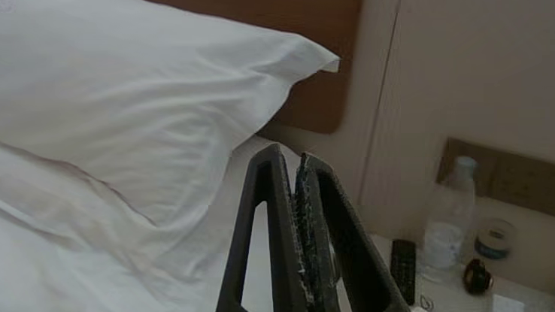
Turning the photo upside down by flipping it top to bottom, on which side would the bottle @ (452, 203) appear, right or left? Right.
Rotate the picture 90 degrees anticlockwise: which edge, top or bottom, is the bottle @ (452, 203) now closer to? Top.
